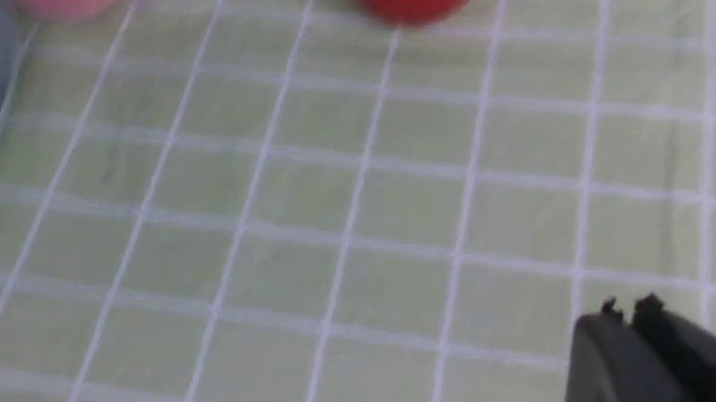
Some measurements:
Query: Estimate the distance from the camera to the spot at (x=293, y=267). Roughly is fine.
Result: Roughly 387mm.
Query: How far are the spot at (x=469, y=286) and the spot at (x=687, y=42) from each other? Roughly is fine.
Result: Roughly 162mm.
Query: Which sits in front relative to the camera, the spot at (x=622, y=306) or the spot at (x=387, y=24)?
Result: The spot at (x=622, y=306).
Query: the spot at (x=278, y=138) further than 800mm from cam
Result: Nope.
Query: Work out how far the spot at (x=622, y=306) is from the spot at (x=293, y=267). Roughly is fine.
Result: Roughly 133mm.
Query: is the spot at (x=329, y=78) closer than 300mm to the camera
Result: Nope.
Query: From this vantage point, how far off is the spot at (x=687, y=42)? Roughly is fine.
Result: Roughly 433mm.
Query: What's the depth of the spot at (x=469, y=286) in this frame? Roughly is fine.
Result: Roughly 377mm.
